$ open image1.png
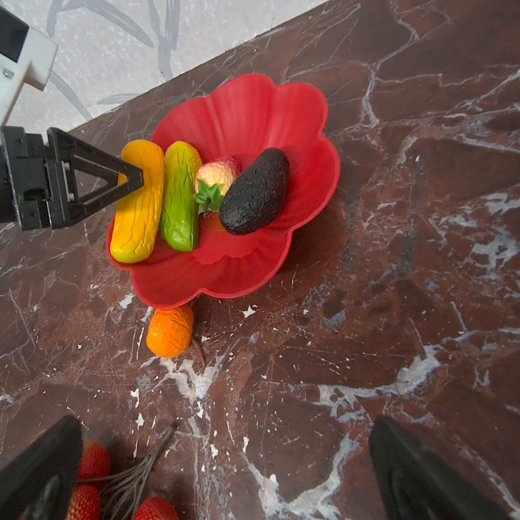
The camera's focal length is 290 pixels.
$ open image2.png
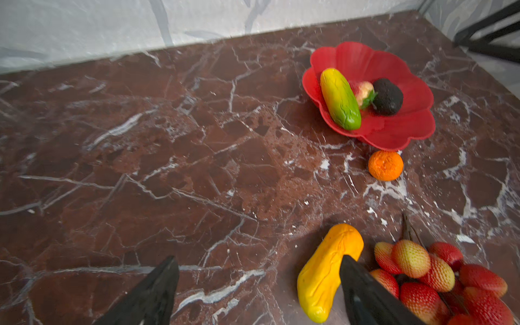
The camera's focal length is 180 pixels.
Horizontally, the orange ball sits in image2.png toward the right.
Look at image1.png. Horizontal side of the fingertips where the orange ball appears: left
